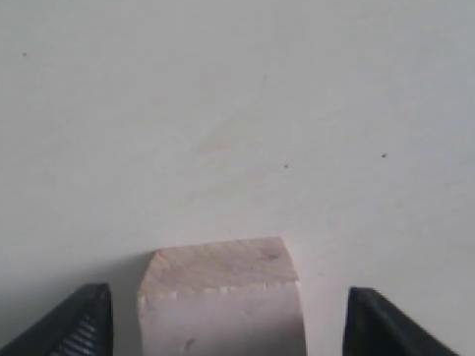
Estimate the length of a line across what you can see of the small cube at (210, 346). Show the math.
Actual size ~ 3.7 cm
Endpoints: (143, 354), (304, 337)
Apparent size = sqrt((304 - 143)**2 + (354 - 337)**2) = 162 px
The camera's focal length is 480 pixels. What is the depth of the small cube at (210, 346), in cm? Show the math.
Depth = focal length * actual size / apparent size = 480 * 3.7 / 162 = 11.0 cm
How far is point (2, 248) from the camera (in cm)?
14.7
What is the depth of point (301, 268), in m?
0.15
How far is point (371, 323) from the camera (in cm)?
10.2
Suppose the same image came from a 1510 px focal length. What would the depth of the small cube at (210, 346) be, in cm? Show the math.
Depth = focal length * actual size / apparent size = 1510 * 3.7 / 162 = 34.5 cm
